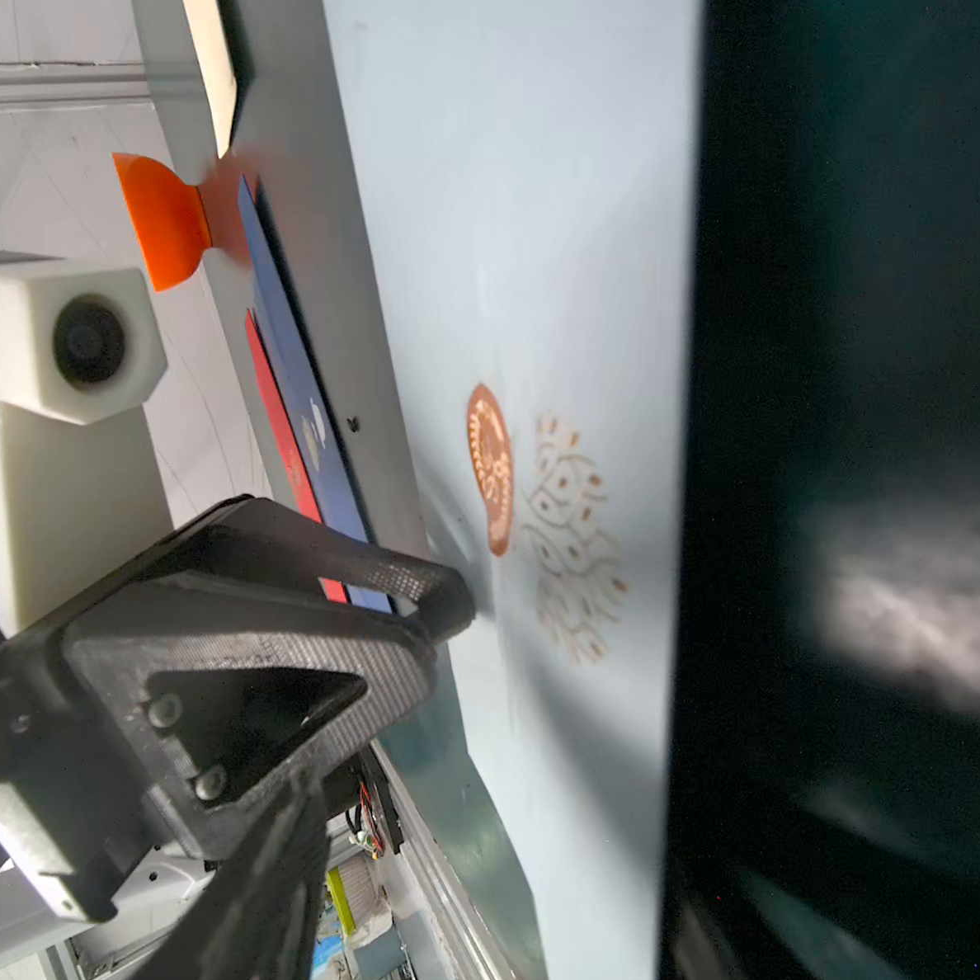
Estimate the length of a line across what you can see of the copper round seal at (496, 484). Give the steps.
True size ≈ 3.2 cm
Opposite edges: (481, 384), (506, 551)
Size in pixels = √((506 − 481)² + (551 − 384)²) = 169 px
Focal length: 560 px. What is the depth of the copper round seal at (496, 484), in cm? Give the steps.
Depth = focal length × true size / size in pixels = 560 × 3.2 / 169 = 10.6 cm
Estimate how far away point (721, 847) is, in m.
0.08
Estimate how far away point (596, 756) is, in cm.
9.9
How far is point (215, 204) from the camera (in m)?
0.40
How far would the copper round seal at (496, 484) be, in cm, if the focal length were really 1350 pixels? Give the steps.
Depth = focal length × true size / size in pixels = 1350 × 3.2 / 169 = 25.6 cm
